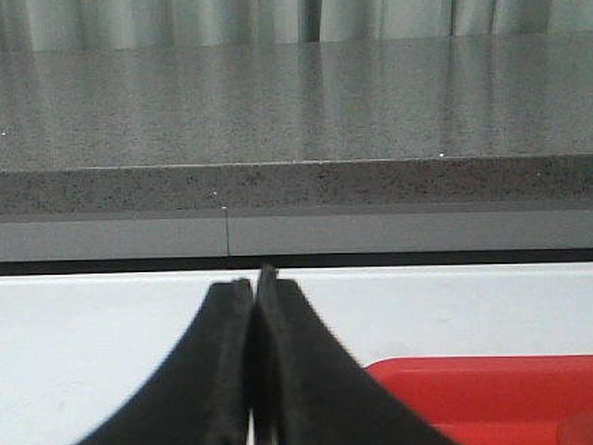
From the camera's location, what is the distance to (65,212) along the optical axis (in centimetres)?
55.0

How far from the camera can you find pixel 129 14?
107.4cm

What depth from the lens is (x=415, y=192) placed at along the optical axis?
21.51 inches

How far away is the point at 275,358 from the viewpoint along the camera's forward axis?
0.09m

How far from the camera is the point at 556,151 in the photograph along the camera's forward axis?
1.776 feet

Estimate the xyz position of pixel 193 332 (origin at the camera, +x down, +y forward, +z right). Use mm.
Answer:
(16, 100, -15)

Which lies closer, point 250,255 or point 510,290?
point 510,290

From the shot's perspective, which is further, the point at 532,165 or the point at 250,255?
the point at 250,255

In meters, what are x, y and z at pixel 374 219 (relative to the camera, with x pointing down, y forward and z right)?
(-0.003, 0.565, 0.065)

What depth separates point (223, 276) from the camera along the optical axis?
562 millimetres

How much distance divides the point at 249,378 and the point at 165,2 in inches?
43.26

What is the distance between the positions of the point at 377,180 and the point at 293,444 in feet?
1.57

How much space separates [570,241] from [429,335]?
0.18 metres

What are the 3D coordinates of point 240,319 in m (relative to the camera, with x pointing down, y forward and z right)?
(0.015, 0.106, -0.009)

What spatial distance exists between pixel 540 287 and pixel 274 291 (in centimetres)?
47.2

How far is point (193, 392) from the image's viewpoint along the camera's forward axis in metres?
0.08

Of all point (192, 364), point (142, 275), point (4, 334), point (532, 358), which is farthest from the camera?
point (142, 275)

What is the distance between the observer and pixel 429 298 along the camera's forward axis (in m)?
0.53

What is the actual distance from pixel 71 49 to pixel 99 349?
0.79m

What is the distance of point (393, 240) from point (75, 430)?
0.30m

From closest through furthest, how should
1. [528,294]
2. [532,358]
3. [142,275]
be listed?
[532,358], [528,294], [142,275]

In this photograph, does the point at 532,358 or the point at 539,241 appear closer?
the point at 532,358

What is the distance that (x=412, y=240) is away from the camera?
1.889 ft
